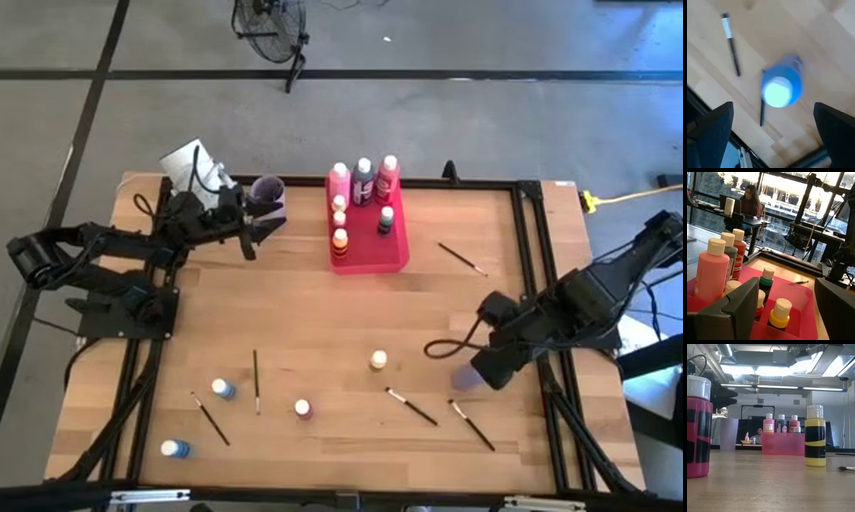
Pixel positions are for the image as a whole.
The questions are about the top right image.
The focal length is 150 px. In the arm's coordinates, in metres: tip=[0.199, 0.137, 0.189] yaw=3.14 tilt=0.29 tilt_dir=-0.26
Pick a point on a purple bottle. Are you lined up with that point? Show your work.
Purple bottle: at (781, 87)
Going straight down, the gripper lands at: (783, 90)
Error right in the image ≈ -0.002 m
Error up in the image ≈ 0.003 m
Image right, in the arm's axes = (cos(yaw), sin(yaw)) = (cos(3.14), sin(3.14)) = (-1.000, 0.002)
Image up, in the arm's axes = (-sin(yaw), cos(yaw)) = (-0.002, -1.000)
Move = error right × image right + error up × image up = -0.002 × (-1.000, 0.002) + 0.003 × (-0.002, -1.000) = (0.002, -0.003) m
New position = tip + move = (0.199, 0.137) + (0.002, -0.003) = (0.201, 0.134) m
Length of the move = √(0.002² + (-0.003)²) = 0.004 m
Lined up (within 0.02 m)? 0.004 < 0.02, so yes
